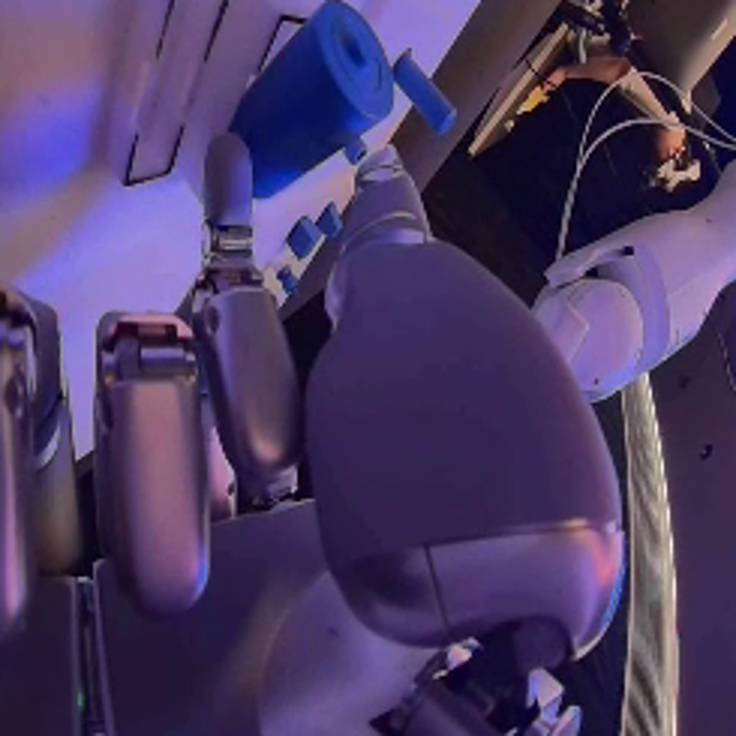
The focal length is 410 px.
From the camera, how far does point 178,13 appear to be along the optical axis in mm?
73

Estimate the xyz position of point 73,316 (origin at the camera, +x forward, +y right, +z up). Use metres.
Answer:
(0.145, -0.128, 0.013)

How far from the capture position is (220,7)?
8.0 centimetres

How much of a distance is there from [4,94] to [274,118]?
75 mm

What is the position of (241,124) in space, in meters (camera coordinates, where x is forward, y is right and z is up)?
(0.114, -0.039, 0.062)

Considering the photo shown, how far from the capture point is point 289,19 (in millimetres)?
98

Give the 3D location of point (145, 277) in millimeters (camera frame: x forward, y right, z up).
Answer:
(175, -108, 33)

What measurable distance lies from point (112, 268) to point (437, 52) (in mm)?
250

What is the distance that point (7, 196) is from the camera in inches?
3.05

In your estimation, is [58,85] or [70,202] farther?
[70,202]

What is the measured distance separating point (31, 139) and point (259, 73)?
70 millimetres

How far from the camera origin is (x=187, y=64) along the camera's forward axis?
8.7 cm

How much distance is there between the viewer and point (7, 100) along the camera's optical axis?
6.0cm

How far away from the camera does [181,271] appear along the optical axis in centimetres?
20.0

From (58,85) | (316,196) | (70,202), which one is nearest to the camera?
(58,85)

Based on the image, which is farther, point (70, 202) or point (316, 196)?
point (316, 196)

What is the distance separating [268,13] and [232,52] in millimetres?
14

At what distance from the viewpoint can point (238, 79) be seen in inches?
4.11

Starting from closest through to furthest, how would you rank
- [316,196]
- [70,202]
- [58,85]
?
1. [58,85]
2. [70,202]
3. [316,196]

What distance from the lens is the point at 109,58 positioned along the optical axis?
0.076 meters

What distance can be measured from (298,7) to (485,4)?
265 millimetres

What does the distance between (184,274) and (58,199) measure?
110 millimetres
